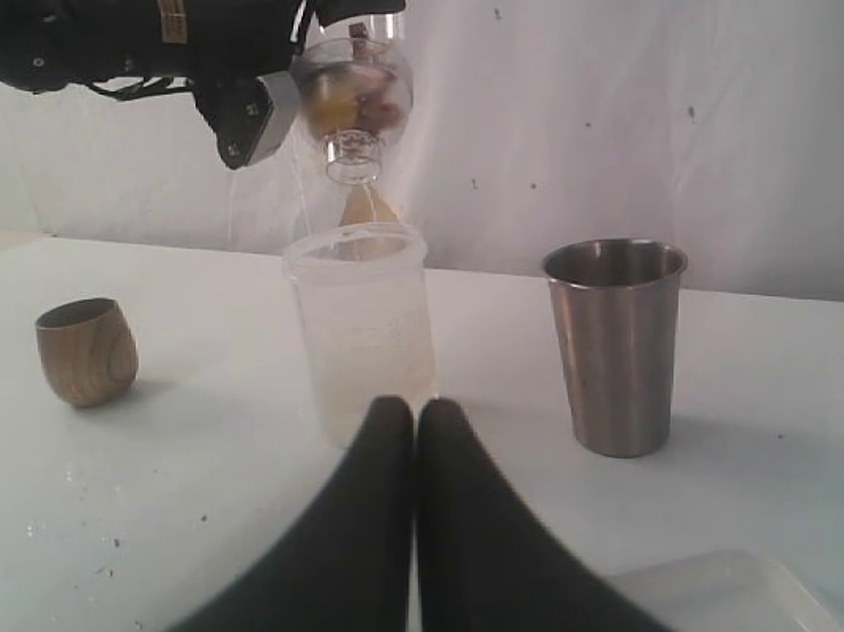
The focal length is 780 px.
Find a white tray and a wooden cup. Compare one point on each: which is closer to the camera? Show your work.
White tray: at (737, 602), depth ≈ 37.5 cm
Wooden cup: at (84, 338), depth ≈ 66.0 cm
Compare the depths: 37.5 < 66.0
Closer to the camera: white tray
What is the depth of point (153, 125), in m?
1.12
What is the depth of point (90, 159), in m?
1.23
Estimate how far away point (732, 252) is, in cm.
74.9
